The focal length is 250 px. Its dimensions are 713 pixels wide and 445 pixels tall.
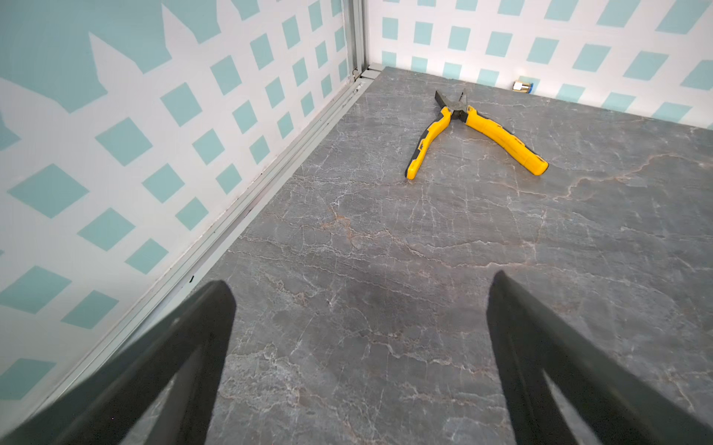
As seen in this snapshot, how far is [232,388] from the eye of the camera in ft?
0.62

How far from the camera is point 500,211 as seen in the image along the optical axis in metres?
0.29

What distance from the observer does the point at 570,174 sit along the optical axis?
32.6 cm

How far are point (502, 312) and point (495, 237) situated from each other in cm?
20.2

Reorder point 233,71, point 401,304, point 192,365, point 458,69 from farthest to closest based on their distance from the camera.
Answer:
point 458,69 → point 233,71 → point 401,304 → point 192,365

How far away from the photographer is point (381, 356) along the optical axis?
7.75 inches

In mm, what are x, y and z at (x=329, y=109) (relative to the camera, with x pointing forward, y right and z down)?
(455, -54, -181)

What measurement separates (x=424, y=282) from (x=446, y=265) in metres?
0.03

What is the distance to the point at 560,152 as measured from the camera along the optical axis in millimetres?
354

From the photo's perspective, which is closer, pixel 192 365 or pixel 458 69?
pixel 192 365

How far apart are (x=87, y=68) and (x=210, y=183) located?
14.0 cm

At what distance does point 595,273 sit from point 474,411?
17.1 cm

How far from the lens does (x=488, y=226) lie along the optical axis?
0.904 ft

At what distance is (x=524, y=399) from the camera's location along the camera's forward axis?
0.246ft

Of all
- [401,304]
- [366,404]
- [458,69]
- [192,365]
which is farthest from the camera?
[458,69]

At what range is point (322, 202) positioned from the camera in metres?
0.34

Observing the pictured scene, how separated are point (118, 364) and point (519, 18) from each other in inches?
20.37

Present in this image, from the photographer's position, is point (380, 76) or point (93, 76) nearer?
point (93, 76)

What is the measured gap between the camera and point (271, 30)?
32.4cm

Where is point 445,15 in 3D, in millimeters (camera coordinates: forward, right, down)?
(400, 140, -301)

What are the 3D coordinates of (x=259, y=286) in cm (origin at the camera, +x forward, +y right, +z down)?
(25.3, -10.1, 6.7)

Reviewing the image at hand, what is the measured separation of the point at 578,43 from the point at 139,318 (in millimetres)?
633

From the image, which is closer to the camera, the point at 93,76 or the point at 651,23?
the point at 93,76
